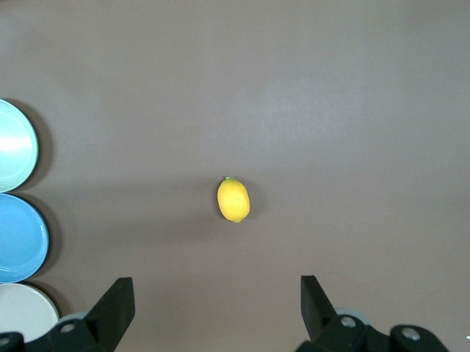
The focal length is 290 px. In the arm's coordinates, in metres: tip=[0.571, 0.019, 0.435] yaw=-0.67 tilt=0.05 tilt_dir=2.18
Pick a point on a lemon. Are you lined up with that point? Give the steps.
Lemon: pixel (232, 194)
Where the gripper would land: (238, 186)
Offset right in the picture ≈ -0.012 m
Offset up in the picture ≈ -0.015 m
Picture right, in the arm's axes = (cos(yaw), sin(yaw)) = (cos(-0.67), sin(-0.67)) = (0.784, -0.621)
Picture up, in the arm's axes = (-sin(yaw), cos(yaw)) = (0.621, 0.784)
Move = offset right · picture right + offset up · picture up = -0.012 · (0.784, -0.621) + (-0.015) · (0.621, 0.784) = (-0.019, -0.004) m
Goal = tip + move = (0.571, 0.019) + (-0.019, -0.004) = (0.552, 0.015) m
Length of the move = √((-0.019)² + (-0.004)²) = 0.019 m
Lined up (within 0.02 m)? 0.019 < 0.02, so yes
